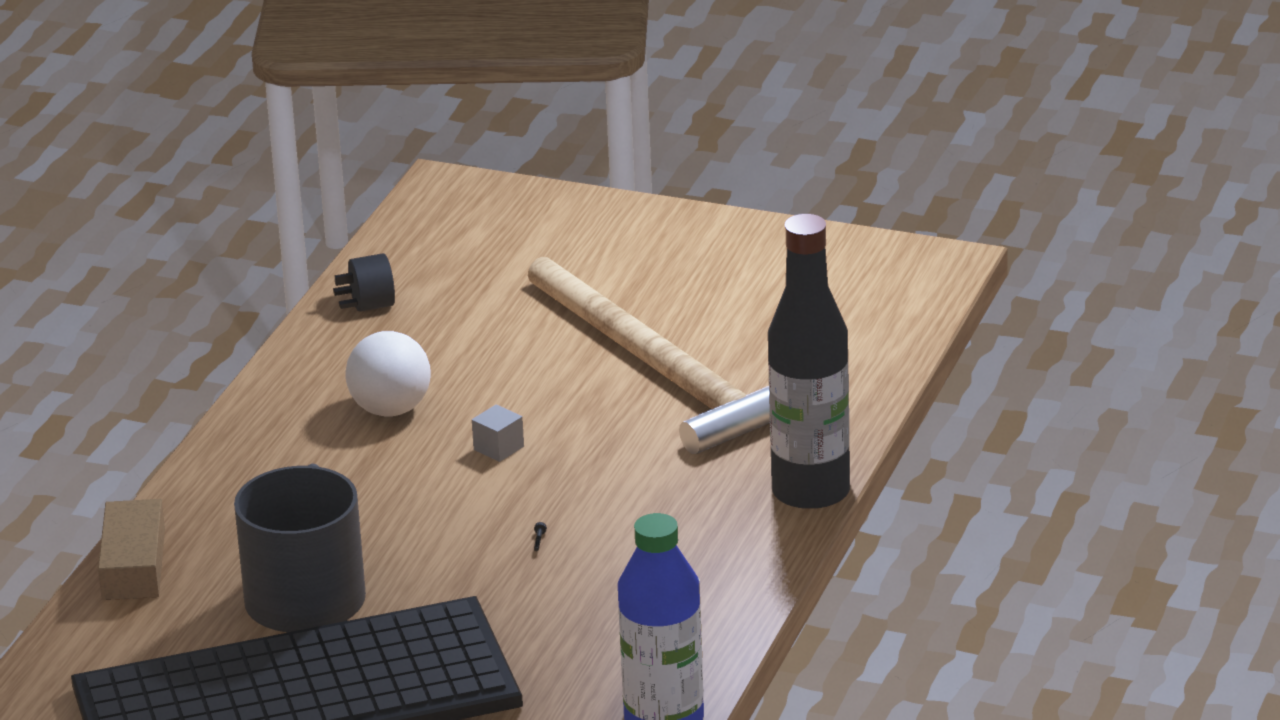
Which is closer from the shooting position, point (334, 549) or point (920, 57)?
point (334, 549)

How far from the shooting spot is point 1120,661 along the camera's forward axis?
4.652m

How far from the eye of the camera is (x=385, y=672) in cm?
314.0

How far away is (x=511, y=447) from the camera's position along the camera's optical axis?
340.7 cm

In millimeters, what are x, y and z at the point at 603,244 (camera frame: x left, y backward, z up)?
(31, -3681, 97)

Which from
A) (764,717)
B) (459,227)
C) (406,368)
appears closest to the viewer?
(406,368)

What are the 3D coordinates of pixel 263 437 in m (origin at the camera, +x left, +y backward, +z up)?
(0.294, -3.444, -0.061)

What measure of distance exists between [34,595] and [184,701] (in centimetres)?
174.5

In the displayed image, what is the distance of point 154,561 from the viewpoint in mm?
3251

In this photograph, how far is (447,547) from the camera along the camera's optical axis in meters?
3.303

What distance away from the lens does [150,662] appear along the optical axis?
3161mm

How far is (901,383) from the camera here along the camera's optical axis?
347.7 cm

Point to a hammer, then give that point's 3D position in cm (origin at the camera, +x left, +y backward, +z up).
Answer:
(662, 357), at (-1.8, -348.3, 0.2)

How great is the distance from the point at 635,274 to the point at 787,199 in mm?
1896

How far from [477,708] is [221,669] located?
0.191 meters

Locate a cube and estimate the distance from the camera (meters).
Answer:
[497, 433], 3.388 meters

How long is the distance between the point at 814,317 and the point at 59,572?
1811 millimetres

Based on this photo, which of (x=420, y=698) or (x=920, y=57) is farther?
(x=920, y=57)

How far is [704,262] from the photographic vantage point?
3649 millimetres
